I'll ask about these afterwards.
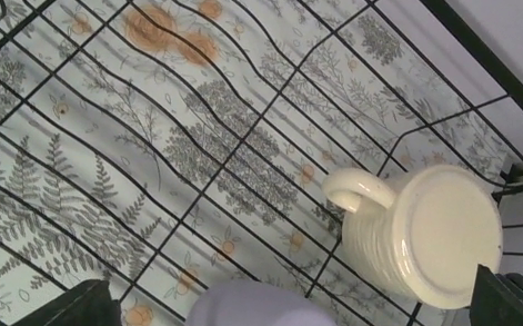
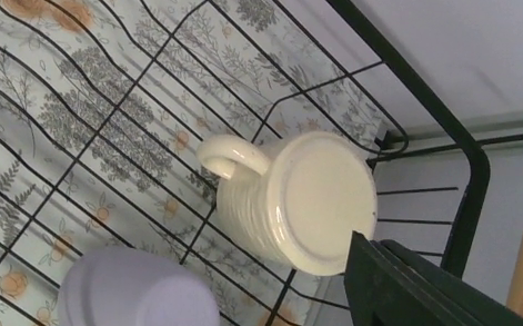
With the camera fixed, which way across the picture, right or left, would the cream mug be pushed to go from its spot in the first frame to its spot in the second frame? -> left
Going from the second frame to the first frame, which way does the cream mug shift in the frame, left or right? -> right
